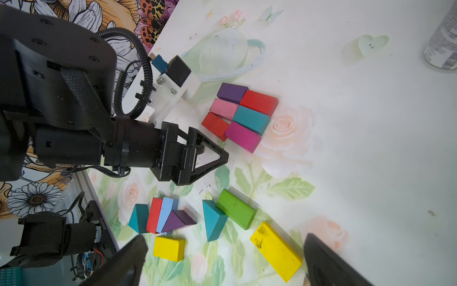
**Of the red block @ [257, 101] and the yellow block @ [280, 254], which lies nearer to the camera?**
The yellow block is nearer the lens.

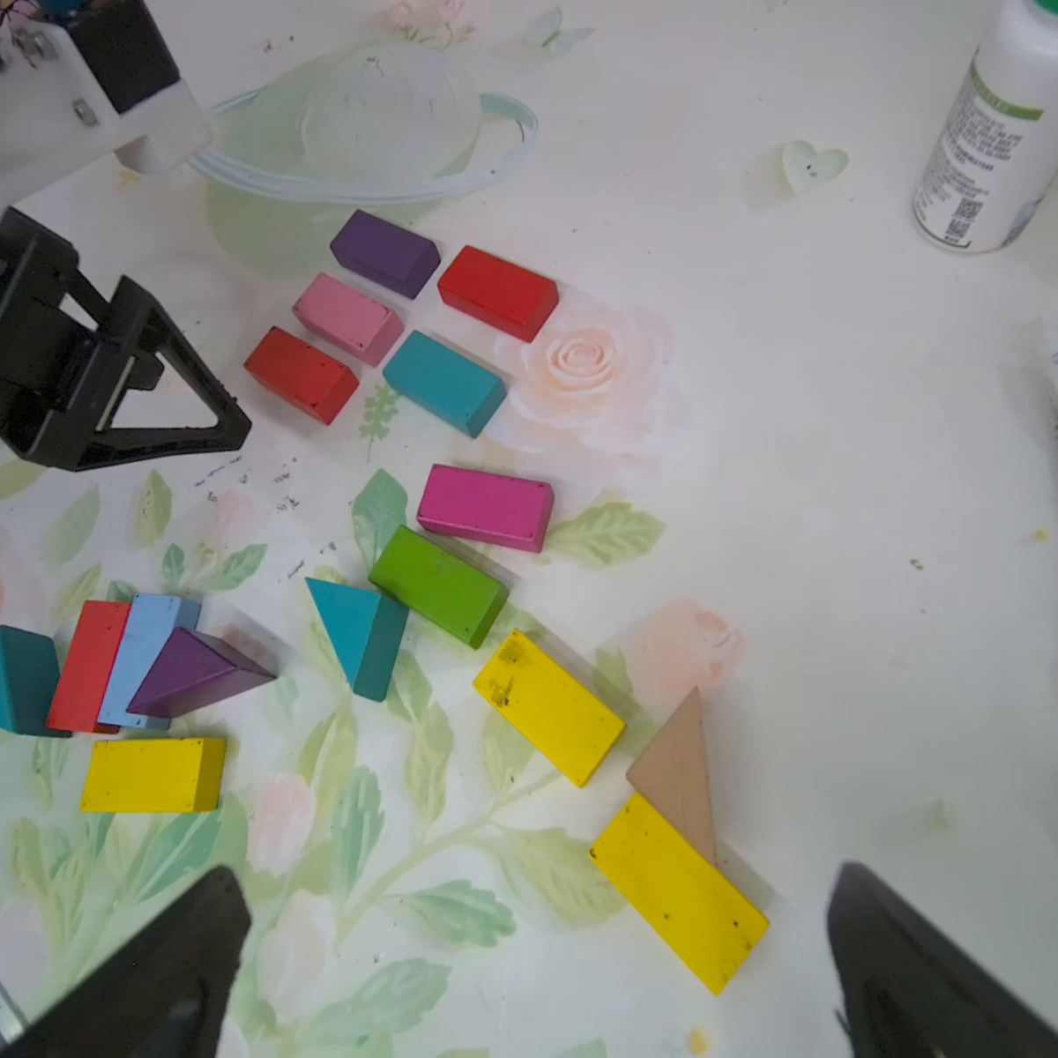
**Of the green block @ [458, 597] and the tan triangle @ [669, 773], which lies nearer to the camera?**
The tan triangle is nearer the lens.

